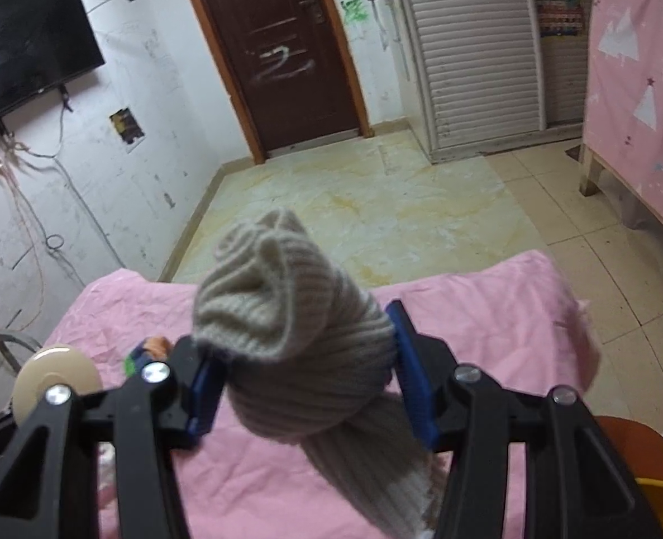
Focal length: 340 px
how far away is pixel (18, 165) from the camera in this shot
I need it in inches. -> Close to 31.1 inches.
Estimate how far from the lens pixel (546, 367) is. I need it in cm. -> Approximately 18.9 centimeters.
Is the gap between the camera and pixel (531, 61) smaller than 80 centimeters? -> No.
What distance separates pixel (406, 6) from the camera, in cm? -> About 125.3 centimeters.
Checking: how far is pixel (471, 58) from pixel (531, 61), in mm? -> Roughly 382 millimeters.
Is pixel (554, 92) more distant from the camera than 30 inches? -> Yes.
